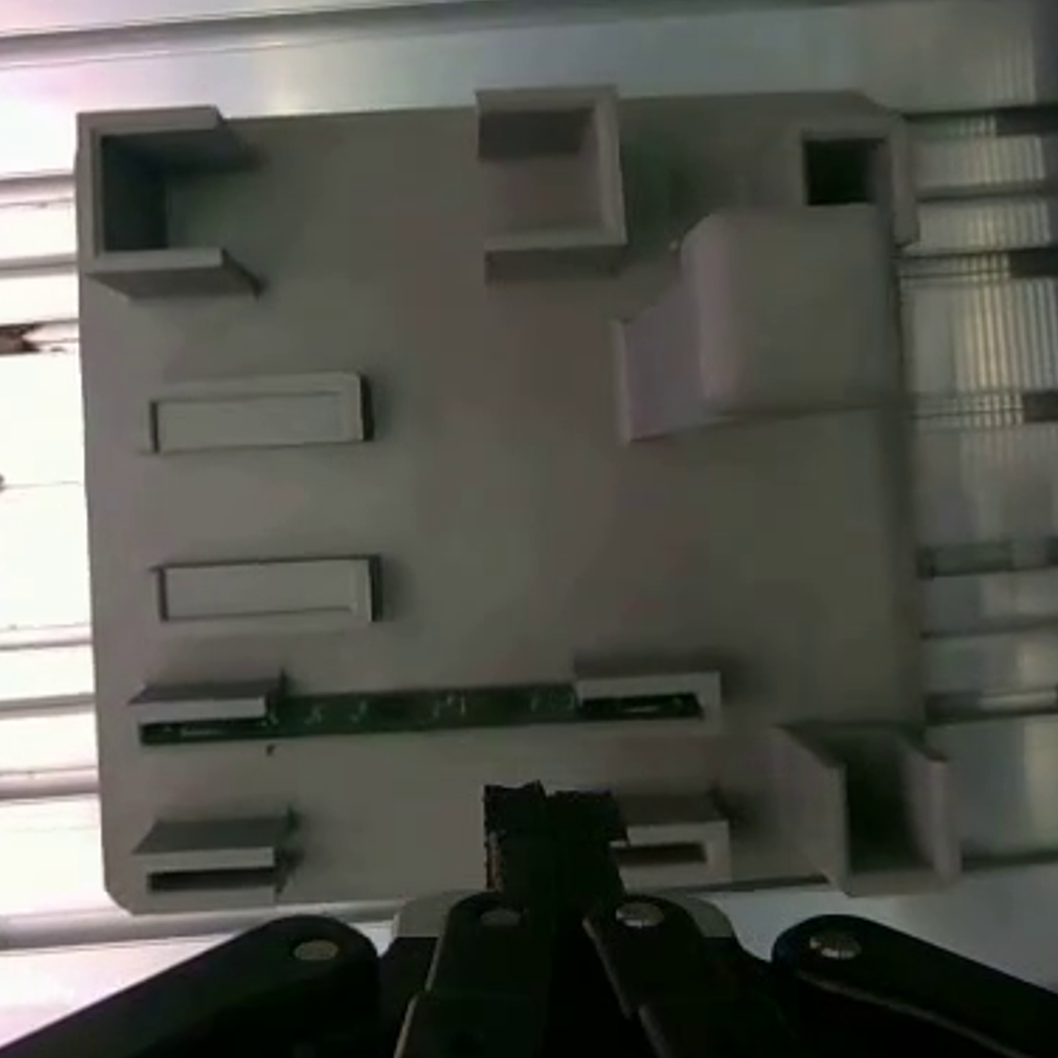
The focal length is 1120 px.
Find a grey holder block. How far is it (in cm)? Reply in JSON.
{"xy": [862, 792], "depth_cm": 27.6}
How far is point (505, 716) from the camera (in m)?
0.28
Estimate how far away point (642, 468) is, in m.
0.29
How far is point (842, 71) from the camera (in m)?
0.30
